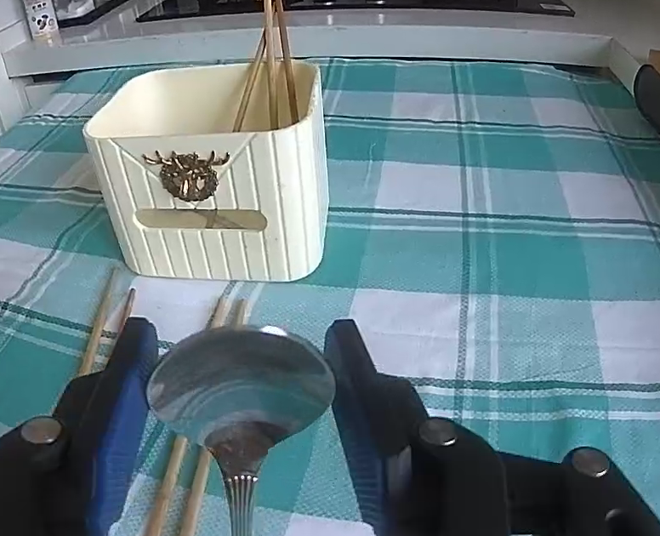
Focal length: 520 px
How far off is the spot at (557, 346) from whoever took this picture?
Answer:
Looks like 12.9 inches.
Locate the holder and estimate the distance from the camera (inches). Write "not visible" for anything that's not in the picture.
Answer:
(222, 233), 14.1 inches
The spot at (304, 500) and the spot at (99, 165): which one is nearer to the camera?
Answer:
The spot at (304, 500), by the look of it.
Could you estimate how far the metal spoon is from the camera? Write "not visible" for anything that's not in the picture.
Answer:
Roughly 4.5 inches.
